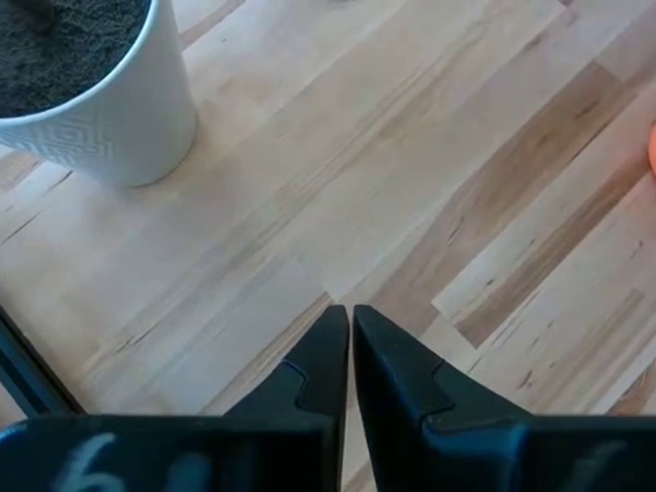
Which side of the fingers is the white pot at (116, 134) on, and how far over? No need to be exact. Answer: Left: 11 centimeters.
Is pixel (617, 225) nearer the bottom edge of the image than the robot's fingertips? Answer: No.
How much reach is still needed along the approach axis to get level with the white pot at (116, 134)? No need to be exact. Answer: 14 centimeters.
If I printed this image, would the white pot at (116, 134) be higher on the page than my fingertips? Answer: Yes.
